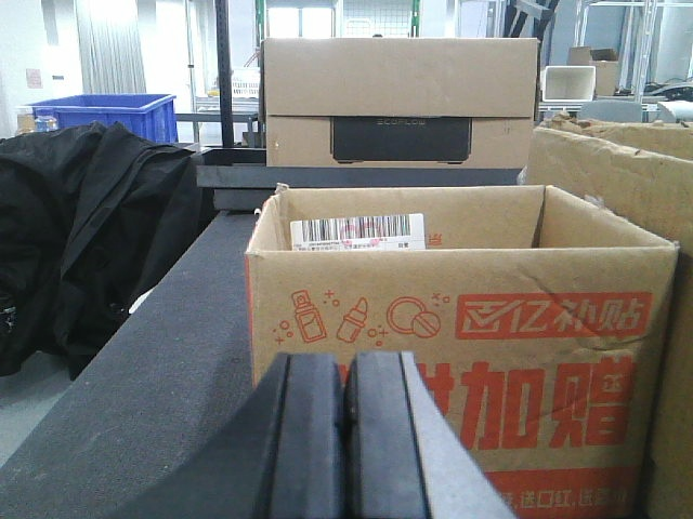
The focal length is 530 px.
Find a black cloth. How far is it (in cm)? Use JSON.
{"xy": [97, 227], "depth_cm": 99.1}
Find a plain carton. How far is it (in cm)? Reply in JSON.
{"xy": [617, 173], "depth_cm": 30.6}
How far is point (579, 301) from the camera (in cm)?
24.5
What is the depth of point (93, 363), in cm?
45.5
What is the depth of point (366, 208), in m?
0.386
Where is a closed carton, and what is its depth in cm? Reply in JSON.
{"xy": [401, 81], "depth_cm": 89.4}
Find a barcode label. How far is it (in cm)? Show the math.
Location: (357, 230)
Edge pixels: (290, 232), (425, 232)
Size in pixels = 425 - 290 = 135 px
Actual size ≈ 9.7 cm
Depth = focal length * actual size / size in pixels = 530 * 9.7 / 135 = 38.1 cm
